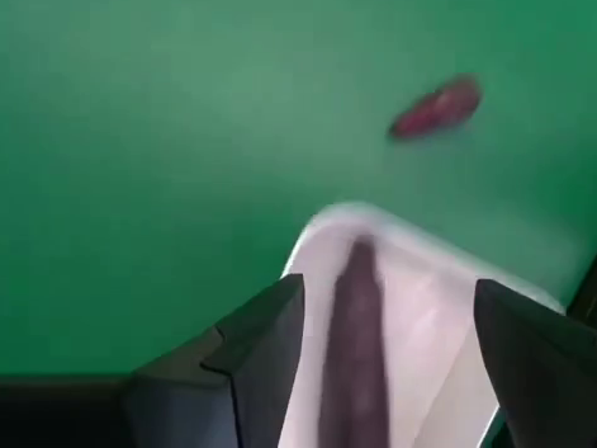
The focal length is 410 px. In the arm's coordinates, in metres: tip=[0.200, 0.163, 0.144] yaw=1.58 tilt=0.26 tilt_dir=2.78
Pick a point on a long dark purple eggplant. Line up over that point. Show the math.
Long dark purple eggplant: pixel (354, 334)
Where the gripper would land: (351, 222)
Error right in the picture ≈ 0.001 m
Error up in the picture ≈ -0.070 m
Picture right, in the arm's axes = (cos(yaw), sin(yaw)) = (cos(1.58), sin(1.58)) = (-0.009, 1.000)
Picture up, in the arm's axes = (-sin(yaw), cos(yaw)) = (-1.000, -0.009)
Move = error right × picture right + error up × picture up = 0.001 × (-0.009, 1.000) + (-0.070) × (-1.000, -0.009) = (0.070, 0.002) m
New position = tip + move = (0.200, 0.163) + (0.070, 0.002) = (0.270, 0.165) m
Length of the move = √(0.070² + 0.002²) = 0.070 m
Lined up to begin with (within 0.02 m)? 0.070 ≥ 0.02, so no
